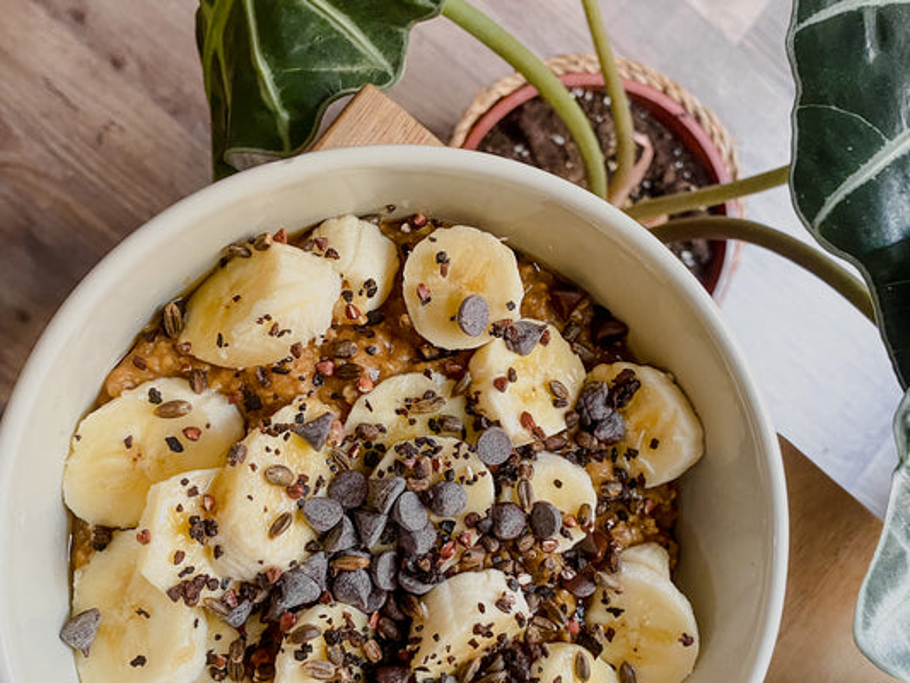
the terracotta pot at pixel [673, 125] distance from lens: 0.783m.
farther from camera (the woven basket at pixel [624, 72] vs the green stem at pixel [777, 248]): The woven basket.
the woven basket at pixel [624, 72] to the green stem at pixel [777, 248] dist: 0.153m.
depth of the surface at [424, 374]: 0.604m.
